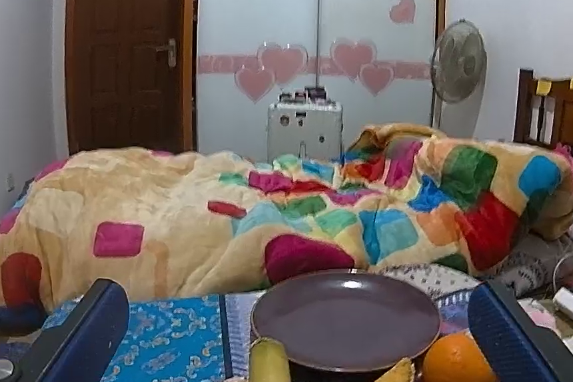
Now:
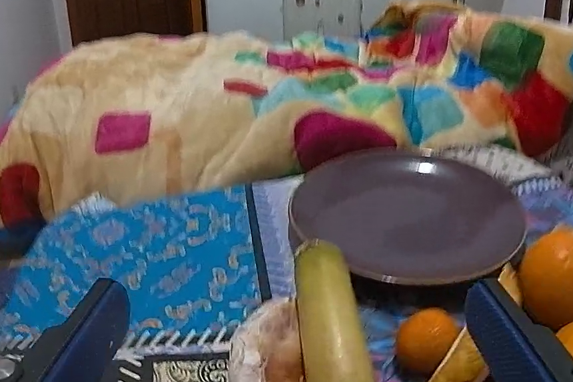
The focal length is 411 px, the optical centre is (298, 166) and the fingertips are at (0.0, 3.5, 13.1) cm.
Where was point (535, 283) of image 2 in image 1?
[431, 369]
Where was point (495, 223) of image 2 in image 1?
[412, 327]
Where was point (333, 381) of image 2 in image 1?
out of view
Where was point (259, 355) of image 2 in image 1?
out of view
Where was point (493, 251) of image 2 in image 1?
[407, 348]
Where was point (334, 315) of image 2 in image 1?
out of view
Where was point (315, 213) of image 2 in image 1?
[269, 318]
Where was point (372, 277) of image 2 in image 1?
[308, 366]
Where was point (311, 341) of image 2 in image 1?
out of view
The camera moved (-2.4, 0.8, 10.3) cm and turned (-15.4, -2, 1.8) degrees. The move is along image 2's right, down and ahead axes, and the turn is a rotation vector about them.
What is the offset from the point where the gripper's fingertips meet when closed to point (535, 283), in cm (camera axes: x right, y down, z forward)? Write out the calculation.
In image 1: (431, 369)
Lens distortion: too large to triangulate
Estimated depth ≈ 21.2 cm
Right of the camera ≈ 14.4 cm
Down from the camera ≈ 7.1 cm
Offset = (right, down, depth) - fingertips = (14.4, 7.1, 21.2) - (0.0, 3.5, 13.1) = (14.4, 3.6, 8.1) cm
Would the fingertips close on that exact spot? no
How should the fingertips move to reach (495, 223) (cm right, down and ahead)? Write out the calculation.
In image 1: (412, 327)
Lens distortion: too large to triangulate
Estimated depth ≈ 30.7 cm
Right of the camera ≈ 16.1 cm
Down from the camera ≈ 4.7 cm
Offset = (right, down, depth) - fingertips = (16.1, 4.7, 30.7) - (0.0, 3.5, 13.1) = (16.1, 1.2, 17.6) cm
Would the fingertips close on that exact spot? no
